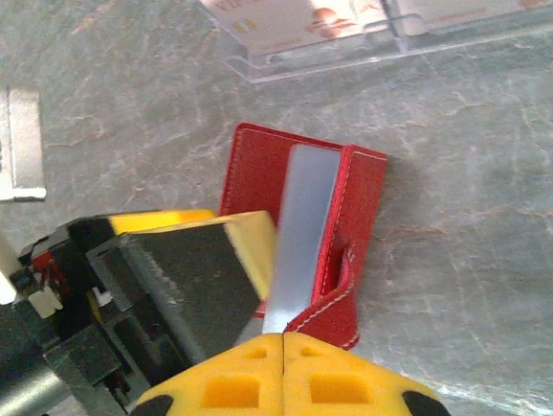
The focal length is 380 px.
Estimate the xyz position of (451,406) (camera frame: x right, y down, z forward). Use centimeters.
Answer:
(8.9, 10.1, 18.6)

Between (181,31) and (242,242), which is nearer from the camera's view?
(242,242)

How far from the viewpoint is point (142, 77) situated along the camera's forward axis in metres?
0.299

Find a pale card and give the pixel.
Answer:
(307, 212)

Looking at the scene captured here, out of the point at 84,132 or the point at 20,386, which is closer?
the point at 20,386

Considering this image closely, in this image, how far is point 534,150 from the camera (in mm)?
164

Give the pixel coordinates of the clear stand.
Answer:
(299, 66)

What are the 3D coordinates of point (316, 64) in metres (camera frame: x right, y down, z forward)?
(0.023, -0.084, 0.218)

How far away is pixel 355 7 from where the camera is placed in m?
0.183

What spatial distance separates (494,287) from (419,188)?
5.8cm

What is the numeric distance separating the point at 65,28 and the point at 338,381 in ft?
1.330

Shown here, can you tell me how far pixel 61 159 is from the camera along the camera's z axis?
364mm

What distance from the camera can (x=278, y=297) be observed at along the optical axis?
0.151 m

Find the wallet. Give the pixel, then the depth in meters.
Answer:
(253, 164), 0.194 meters

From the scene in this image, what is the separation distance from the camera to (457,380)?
0.184 m

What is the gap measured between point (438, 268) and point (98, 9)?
34.2 centimetres

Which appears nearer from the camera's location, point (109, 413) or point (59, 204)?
point (109, 413)

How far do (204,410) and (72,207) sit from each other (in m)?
0.351

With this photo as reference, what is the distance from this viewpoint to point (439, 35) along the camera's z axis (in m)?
0.182

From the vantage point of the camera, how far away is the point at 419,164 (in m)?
0.190
